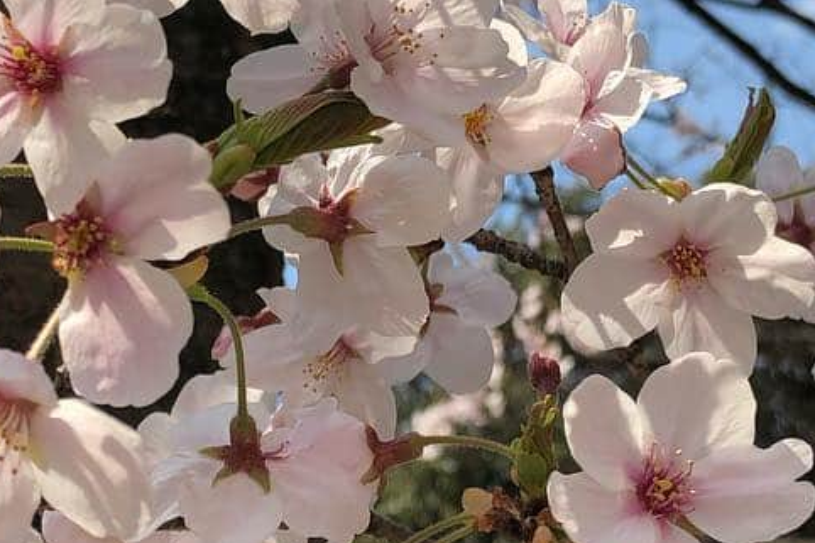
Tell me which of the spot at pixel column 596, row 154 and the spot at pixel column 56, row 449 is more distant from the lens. The spot at pixel column 596, row 154
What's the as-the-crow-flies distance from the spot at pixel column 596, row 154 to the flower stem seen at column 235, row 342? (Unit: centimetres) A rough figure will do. ~6 cm
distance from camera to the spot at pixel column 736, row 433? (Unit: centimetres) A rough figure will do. ~27 cm
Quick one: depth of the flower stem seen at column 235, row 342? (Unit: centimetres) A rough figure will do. ~28 cm
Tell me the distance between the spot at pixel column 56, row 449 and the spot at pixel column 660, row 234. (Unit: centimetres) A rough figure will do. ~8 cm
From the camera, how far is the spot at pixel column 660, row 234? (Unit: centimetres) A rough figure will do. ~29 cm
